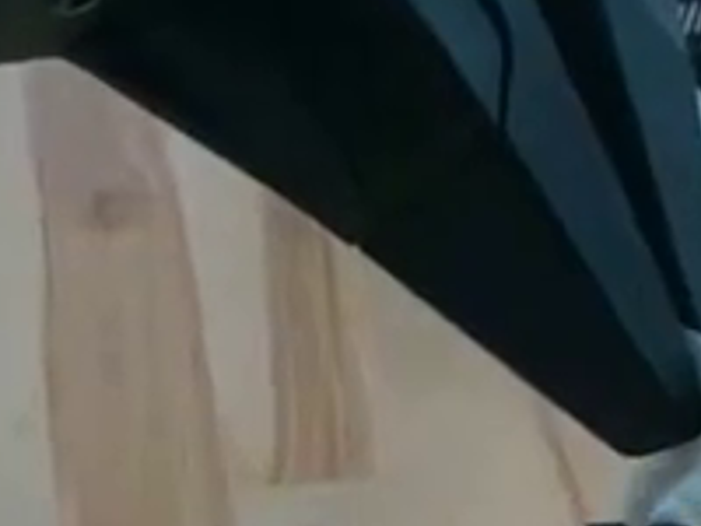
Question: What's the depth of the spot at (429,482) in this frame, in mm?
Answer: 327 millimetres

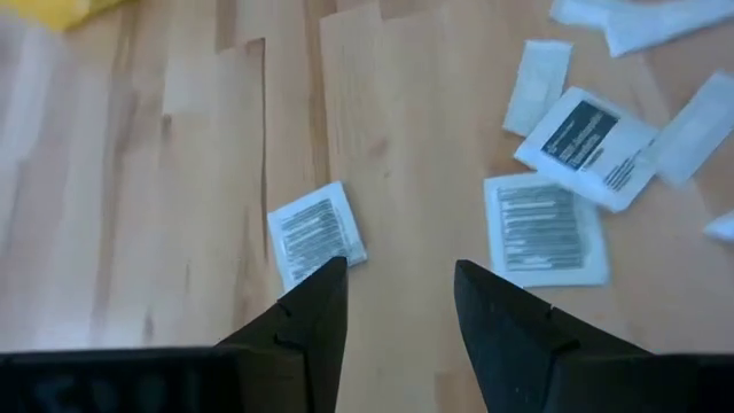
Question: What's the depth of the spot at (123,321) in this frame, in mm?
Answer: 235 millimetres

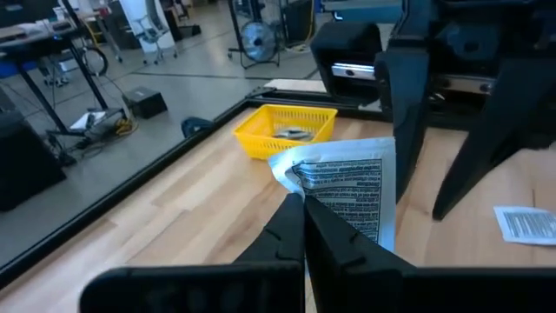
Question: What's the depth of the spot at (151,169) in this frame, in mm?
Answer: 510 millimetres

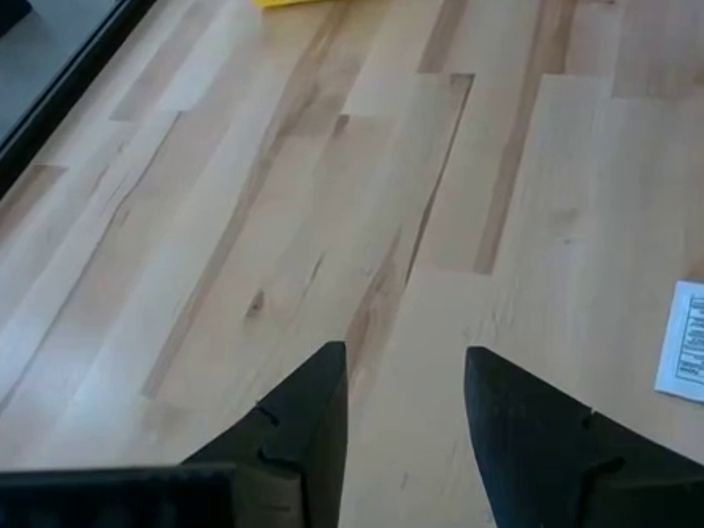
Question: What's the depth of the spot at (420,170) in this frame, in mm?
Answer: 319 millimetres

